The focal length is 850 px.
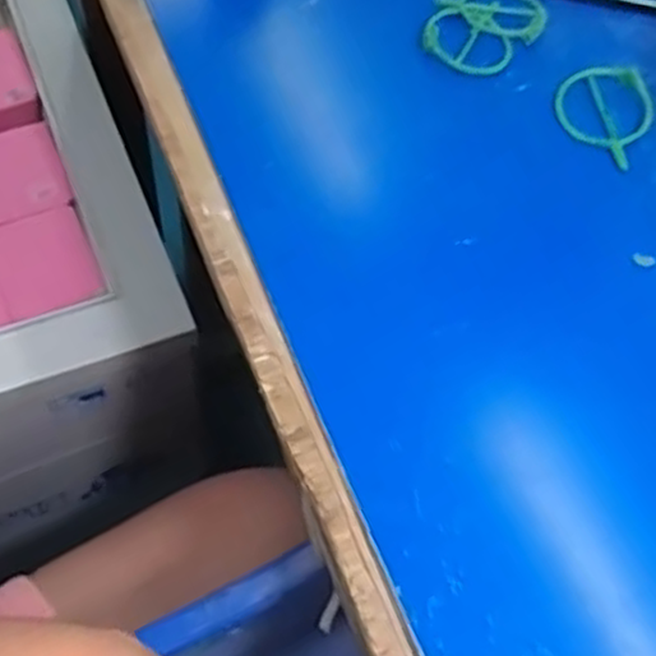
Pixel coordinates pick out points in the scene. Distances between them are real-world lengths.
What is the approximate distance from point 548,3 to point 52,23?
339 millimetres

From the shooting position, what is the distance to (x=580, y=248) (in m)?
0.313

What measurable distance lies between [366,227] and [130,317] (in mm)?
193

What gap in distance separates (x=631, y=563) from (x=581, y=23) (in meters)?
0.224

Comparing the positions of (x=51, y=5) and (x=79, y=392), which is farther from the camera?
(x=51, y=5)

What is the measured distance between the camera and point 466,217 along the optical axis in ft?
1.025

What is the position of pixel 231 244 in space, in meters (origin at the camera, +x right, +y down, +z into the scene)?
(-0.035, -0.030, 0.302)

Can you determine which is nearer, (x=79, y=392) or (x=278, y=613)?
(x=278, y=613)

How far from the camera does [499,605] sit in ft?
0.814

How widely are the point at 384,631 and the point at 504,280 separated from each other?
126 millimetres

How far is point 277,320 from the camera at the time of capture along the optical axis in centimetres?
28.9

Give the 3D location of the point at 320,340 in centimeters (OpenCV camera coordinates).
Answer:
(-0.3, 0.4, 28.5)

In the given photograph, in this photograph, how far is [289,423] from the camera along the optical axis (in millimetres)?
272

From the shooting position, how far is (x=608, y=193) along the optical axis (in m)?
0.326

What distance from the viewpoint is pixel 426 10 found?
0.358m

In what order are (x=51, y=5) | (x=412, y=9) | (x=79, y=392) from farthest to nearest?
1. (x=51, y=5)
2. (x=79, y=392)
3. (x=412, y=9)

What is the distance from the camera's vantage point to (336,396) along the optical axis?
0.274 m

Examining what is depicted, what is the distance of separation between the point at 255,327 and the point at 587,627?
133mm

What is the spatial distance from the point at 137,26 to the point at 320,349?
168mm

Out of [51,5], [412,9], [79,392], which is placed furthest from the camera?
[51,5]

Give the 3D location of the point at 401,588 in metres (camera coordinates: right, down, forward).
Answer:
(0.020, 0.074, 0.249)

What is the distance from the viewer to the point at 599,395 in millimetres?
285
